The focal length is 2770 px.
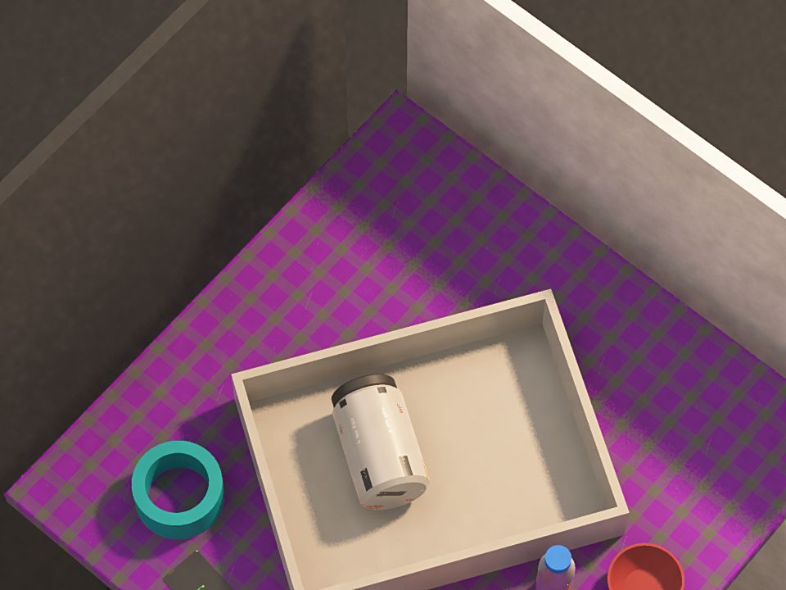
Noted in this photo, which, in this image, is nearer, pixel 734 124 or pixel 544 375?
pixel 544 375

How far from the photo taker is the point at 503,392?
3.37 metres

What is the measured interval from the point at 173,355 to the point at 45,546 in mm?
582

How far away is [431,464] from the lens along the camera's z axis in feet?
10.94

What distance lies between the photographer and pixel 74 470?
10.935ft

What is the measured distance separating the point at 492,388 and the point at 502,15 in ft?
1.50

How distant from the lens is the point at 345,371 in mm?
3369

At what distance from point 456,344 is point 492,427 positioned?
0.12m

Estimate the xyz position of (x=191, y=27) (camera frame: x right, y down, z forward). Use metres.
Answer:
(-0.230, -0.305, 3.163)

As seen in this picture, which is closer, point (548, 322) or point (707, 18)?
point (548, 322)

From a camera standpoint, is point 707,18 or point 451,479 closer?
point 451,479

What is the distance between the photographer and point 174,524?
3.25 meters

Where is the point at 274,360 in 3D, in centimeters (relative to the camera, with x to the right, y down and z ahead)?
(-14.5, 8.1, 339.4)

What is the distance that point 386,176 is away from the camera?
350.1 centimetres

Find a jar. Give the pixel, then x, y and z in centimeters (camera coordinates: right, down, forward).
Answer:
(379, 442), at (-1.6, 17.3, 325.2)

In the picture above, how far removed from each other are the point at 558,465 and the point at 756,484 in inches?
9.35

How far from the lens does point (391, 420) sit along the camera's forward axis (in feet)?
10.72

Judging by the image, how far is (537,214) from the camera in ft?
11.41
